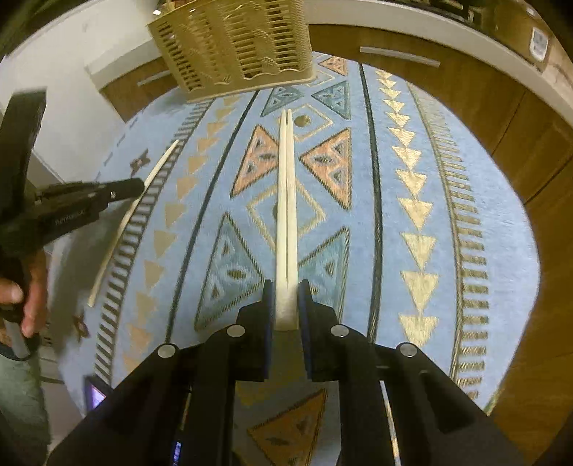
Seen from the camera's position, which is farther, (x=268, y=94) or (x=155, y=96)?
(x=155, y=96)

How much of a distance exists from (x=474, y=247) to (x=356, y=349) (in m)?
0.134

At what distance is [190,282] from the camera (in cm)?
15.1

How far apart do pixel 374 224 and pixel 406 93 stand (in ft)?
0.643

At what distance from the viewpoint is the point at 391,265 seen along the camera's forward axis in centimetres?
13.3

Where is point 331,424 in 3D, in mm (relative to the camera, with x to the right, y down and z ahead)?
(27, 114, 96)

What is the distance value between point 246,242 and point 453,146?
21.5 centimetres

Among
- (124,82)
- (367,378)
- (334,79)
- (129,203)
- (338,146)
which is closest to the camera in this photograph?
(367,378)

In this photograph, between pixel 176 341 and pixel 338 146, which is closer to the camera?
pixel 176 341

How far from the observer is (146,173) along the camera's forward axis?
218mm

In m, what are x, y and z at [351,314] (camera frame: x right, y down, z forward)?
(0.039, 0.049, 0.126)

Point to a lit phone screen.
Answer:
[94, 394]

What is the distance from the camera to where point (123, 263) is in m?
0.170

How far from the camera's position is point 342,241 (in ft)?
0.480

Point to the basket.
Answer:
[236,41]

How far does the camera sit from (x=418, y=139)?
173mm

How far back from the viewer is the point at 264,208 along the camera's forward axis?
0.167 meters

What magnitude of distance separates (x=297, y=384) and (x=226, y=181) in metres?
0.164

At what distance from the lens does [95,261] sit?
0.180 m
